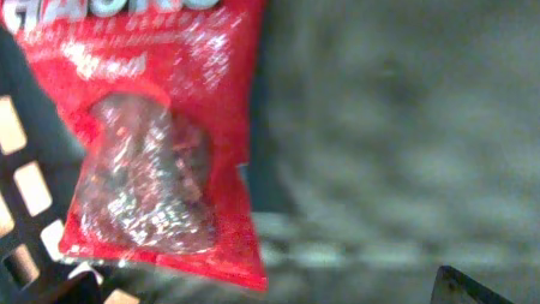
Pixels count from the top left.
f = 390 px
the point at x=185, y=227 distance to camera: 6.6in
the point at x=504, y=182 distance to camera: 6.3in
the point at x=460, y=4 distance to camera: 5.5in
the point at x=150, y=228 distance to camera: 6.7in
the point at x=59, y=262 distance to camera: 8.4in
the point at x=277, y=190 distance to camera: 7.5in
